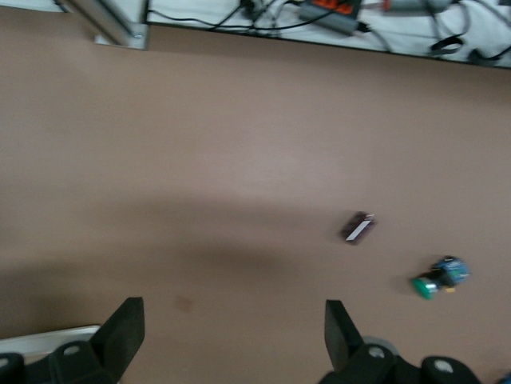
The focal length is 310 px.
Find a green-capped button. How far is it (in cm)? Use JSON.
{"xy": [437, 275], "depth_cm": 48.6}
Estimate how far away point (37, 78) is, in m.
0.52
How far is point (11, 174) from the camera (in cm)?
52.7
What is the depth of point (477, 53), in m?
0.49
